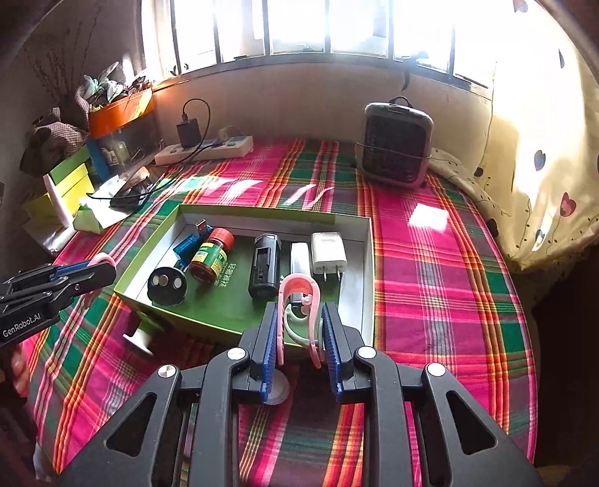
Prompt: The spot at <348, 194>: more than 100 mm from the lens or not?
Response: Yes.

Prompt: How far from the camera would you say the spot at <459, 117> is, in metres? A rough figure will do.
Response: It's roughly 0.36 m from the lens.

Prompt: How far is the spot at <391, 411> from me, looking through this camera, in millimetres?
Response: 50 mm.

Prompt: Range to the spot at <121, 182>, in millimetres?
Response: 367 mm.

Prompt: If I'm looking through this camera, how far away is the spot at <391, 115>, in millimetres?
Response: Roughly 275 mm from the viewpoint.

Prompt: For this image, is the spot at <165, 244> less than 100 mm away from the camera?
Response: No.

